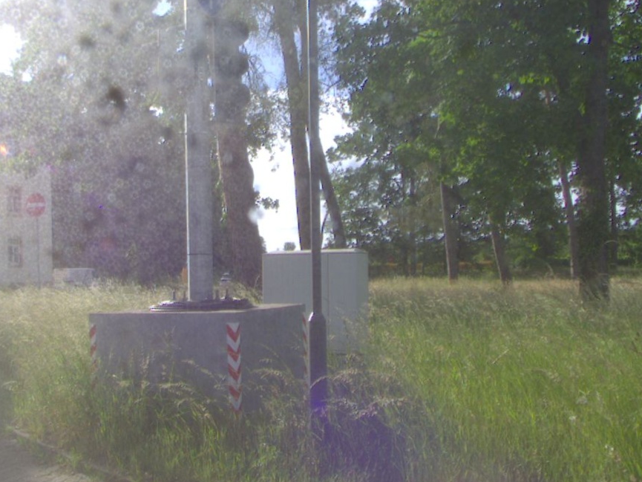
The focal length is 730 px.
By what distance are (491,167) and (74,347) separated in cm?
1281

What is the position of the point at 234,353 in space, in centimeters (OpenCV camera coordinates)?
(-66, 81, 542)

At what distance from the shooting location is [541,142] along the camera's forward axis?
17.9m

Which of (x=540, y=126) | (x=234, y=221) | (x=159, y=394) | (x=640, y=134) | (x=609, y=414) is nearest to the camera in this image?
(x=609, y=414)

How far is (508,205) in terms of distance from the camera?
710 inches

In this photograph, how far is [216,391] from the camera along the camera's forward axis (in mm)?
5418

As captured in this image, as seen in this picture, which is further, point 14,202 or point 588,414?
point 14,202

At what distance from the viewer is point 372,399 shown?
593 centimetres

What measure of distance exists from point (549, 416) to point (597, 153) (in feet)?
40.4

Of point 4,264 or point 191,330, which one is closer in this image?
point 191,330

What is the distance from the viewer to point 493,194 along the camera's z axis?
60.1ft

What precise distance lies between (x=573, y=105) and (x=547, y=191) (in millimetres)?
3084

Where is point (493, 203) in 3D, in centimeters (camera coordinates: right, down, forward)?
(388, -81, 1790)

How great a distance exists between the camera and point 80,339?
6.32 m

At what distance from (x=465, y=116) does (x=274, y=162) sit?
25.6 ft

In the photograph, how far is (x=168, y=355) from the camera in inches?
217

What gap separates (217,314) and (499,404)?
88.7 inches

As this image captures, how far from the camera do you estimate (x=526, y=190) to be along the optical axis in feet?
63.6

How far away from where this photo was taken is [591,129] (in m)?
16.4

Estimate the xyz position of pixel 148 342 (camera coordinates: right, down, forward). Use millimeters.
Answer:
(-1386, 785, 5679)

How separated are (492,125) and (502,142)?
1.97ft

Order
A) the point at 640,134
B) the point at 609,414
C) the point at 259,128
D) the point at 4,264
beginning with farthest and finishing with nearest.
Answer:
the point at 4,264 > the point at 640,134 > the point at 259,128 > the point at 609,414

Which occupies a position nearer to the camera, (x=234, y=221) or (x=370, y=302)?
(x=370, y=302)
